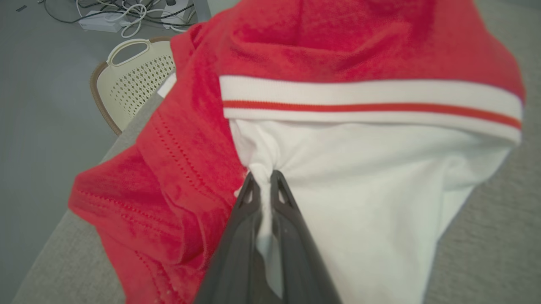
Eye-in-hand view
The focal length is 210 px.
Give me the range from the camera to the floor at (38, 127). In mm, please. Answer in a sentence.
From where the picture was taken, the floor at (38, 127) is about 657 mm away.
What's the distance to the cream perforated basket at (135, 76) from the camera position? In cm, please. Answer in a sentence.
Relative to the camera, the cream perforated basket at (135, 76) sits at a depth of 56.0 cm.
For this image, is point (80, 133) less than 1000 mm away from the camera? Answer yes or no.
yes
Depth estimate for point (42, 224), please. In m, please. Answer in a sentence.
The distance between the lens and point (42, 224) is 0.520 m.
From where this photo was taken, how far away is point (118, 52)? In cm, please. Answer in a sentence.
Point (118, 52) lies at roughly 50.7 cm from the camera.
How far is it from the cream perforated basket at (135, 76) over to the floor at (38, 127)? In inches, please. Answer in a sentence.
A straight line from the cream perforated basket at (135, 76) to the floor at (38, 127) would be 17.2 in long.
